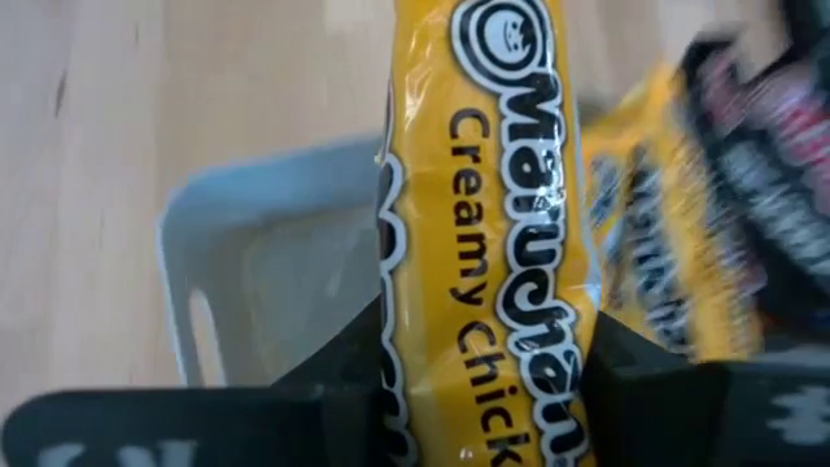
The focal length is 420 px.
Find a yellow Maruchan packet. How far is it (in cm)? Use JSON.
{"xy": [490, 266], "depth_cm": 6.3}
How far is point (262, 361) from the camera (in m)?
0.219
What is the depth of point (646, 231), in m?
0.154
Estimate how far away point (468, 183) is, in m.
0.064
